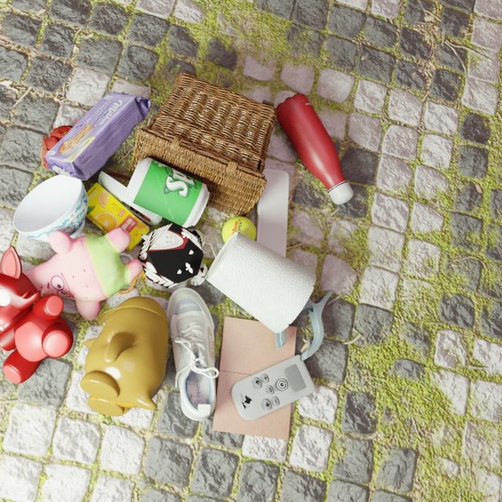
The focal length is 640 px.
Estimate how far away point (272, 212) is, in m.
1.250
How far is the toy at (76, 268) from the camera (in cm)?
113.4
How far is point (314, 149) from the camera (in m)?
1.258
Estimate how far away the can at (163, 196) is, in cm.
116.6
